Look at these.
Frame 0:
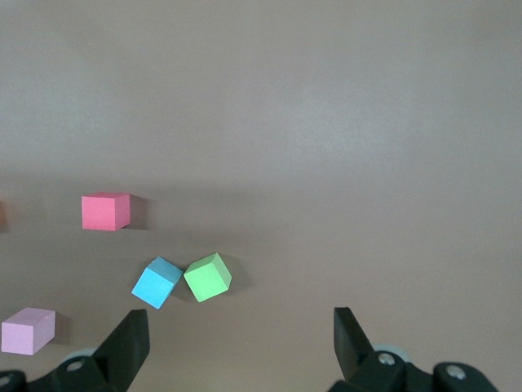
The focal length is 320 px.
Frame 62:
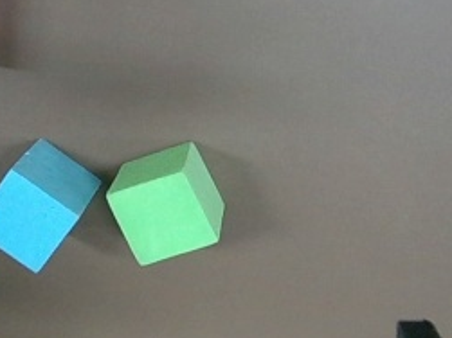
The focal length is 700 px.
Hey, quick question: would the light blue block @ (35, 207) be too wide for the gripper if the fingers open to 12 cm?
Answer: No.
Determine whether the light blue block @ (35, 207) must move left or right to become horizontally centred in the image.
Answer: right
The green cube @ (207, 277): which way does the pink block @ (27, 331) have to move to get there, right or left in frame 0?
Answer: right
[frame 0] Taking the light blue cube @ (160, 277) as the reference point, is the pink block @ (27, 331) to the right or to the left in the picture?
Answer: left
